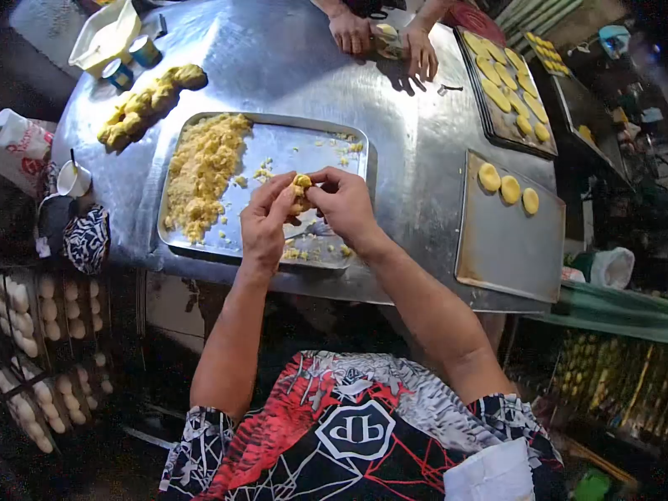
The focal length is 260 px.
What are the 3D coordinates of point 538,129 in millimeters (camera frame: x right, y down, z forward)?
(690, -407, 576)

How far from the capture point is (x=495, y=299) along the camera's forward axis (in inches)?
20.85

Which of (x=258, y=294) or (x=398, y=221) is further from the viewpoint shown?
(x=398, y=221)

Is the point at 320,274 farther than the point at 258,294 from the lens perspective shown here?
Yes

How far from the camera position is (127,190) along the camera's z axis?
44.5 cm

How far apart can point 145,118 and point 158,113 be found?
36 millimetres

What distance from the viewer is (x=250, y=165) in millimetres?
486

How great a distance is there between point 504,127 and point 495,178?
7.86 inches

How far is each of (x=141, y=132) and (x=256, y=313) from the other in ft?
1.75

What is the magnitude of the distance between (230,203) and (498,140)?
710mm

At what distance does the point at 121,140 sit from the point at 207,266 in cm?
41.6

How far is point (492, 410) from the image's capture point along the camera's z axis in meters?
0.20

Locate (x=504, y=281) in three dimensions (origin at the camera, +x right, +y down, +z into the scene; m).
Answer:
(0.422, 0.074, 0.528)

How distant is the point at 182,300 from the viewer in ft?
4.06

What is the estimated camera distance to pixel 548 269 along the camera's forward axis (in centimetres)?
53.5

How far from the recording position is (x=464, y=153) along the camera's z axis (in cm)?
55.4

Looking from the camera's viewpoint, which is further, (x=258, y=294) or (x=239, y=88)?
(x=239, y=88)

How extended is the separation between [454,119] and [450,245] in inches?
13.33

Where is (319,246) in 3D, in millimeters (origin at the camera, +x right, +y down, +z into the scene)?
(-29, -7, 500)

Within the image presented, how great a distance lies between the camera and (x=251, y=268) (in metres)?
0.34

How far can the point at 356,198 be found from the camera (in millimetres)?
347
